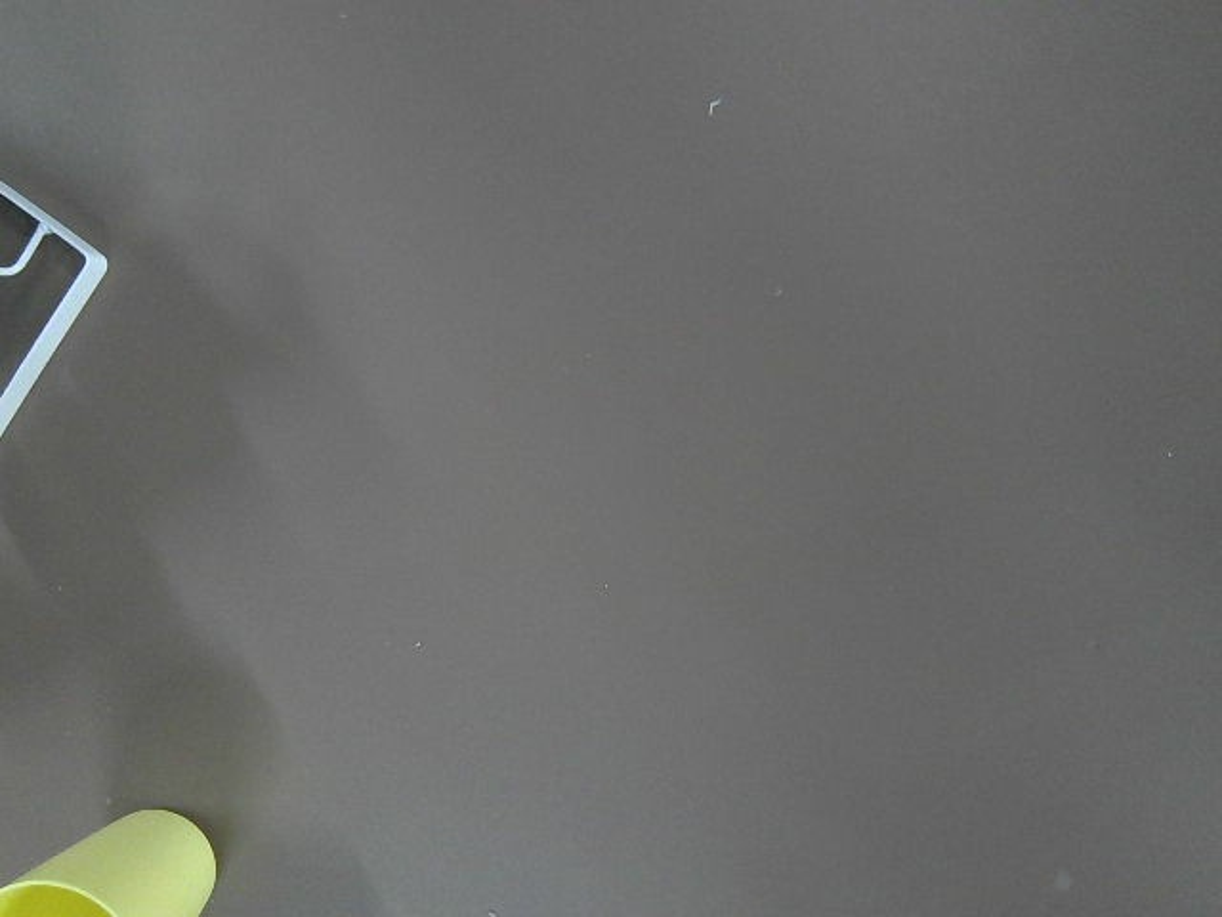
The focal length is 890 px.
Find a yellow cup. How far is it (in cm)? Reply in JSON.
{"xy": [149, 864], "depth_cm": 36.9}
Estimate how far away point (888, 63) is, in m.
0.373
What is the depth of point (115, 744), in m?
0.410
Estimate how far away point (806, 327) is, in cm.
38.3
